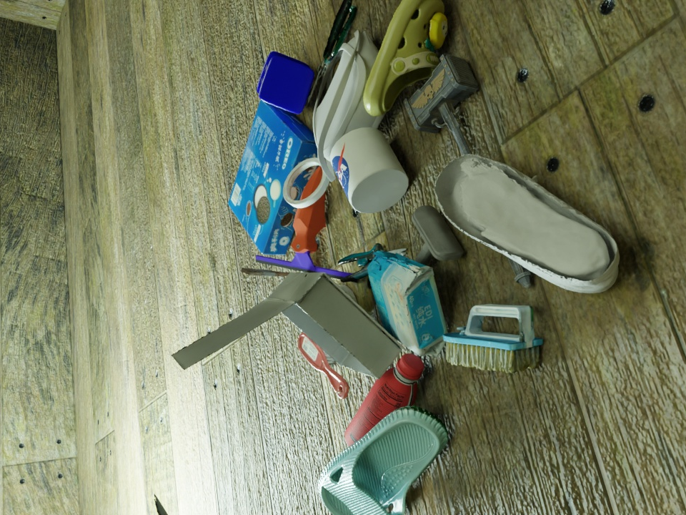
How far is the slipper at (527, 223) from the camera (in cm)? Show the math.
Edge pixels: (438, 174), (617, 277)
Actual span across the line of sight: about 23.0 cm
Span in pixels = sqrt((617 - 438)^2 + (277 - 174)^2) = 207 px
Focal length: about 660 px
Distance from the camera = focal length * actual span / span in pixels = 660 * 23.0 / 207 = 73.3 cm
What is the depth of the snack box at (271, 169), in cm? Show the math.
Edge pixels: (296, 118), (257, 249)
Actual span across the line of sight: about 26.2 cm
Span in pixels = sqrt((296 - 257)^2 + (249 - 118)^2) = 137 px
Distance from the camera = focal length * actual span / span in pixels = 660 * 26.2 / 137 = 126.2 cm
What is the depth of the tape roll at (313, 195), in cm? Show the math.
Edge pixels: (321, 165), (285, 201)
Actual span across the line of sight: about 8.6 cm
Span in pixels = sqrt((321 - 285)^2 + (201 - 165)^2) = 51 px
Distance from the camera = focal length * actual span / span in pixels = 660 * 8.6 / 51 = 111.3 cm
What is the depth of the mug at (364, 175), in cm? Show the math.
Edge pixels: (349, 131), (388, 208)
Actual span across the line of sight: about 12.9 cm
Span in pixels = sqrt((388 - 349)^2 + (208 - 131)^2) = 86 px
Distance from the camera = focal length * actual span / span in pixels = 660 * 12.9 / 86 = 99.0 cm
